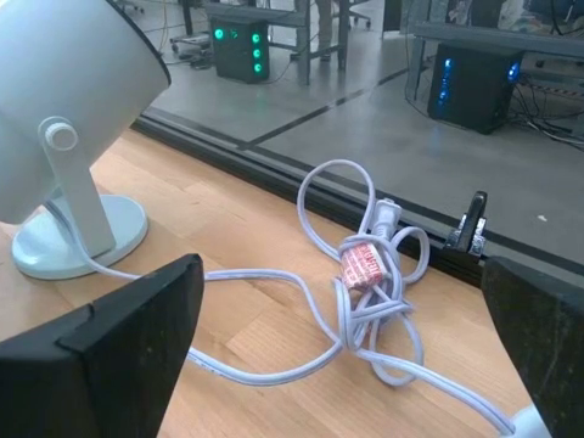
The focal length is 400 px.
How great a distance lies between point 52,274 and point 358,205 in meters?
0.244

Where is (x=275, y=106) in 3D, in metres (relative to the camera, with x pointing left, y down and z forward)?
(0.120, -0.840, 2.963)

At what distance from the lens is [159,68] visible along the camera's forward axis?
284 mm

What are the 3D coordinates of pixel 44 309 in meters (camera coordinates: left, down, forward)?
(0.168, 0.062, 0.272)

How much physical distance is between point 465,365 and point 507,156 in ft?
7.734

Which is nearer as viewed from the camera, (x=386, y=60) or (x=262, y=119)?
(x=262, y=119)

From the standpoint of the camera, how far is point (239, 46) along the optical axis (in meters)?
3.345

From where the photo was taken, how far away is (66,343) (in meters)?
0.064

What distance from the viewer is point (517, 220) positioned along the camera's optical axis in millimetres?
1746

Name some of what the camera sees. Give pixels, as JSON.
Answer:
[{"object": "looped white cable", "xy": [348, 319]}]

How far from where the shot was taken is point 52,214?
329 mm

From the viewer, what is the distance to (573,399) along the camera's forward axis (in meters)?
0.072

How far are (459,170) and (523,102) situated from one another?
1235 mm

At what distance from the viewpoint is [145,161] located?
452 millimetres

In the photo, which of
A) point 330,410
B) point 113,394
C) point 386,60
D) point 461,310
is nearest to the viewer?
point 113,394

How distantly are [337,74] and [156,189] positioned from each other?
3273 millimetres

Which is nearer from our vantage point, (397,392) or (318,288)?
(397,392)

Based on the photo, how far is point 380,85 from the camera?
3.227 metres
